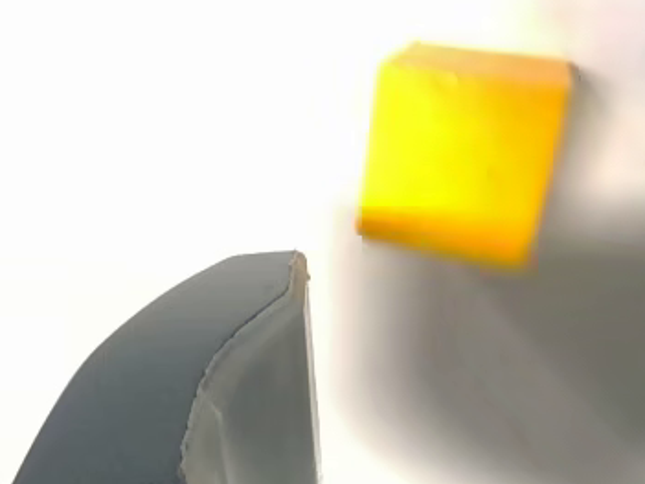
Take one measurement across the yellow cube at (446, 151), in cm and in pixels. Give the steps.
Actual span ~ 3.9 cm
Edge pixels: (369, 140), (551, 166)
Span in pixels = sqrt((551 - 369)**2 + (166 - 140)**2) = 184 px
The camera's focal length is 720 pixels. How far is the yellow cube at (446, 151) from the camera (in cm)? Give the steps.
Distance = focal length * actual span / span in pixels = 720 * 3.9 / 184 = 15.3 cm
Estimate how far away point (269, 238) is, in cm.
22.1
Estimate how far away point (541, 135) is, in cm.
14.6
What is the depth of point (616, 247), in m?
0.19
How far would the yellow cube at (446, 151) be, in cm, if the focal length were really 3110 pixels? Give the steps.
Distance = focal length * actual span / span in pixels = 3110 * 3.9 / 184 = 65.9 cm
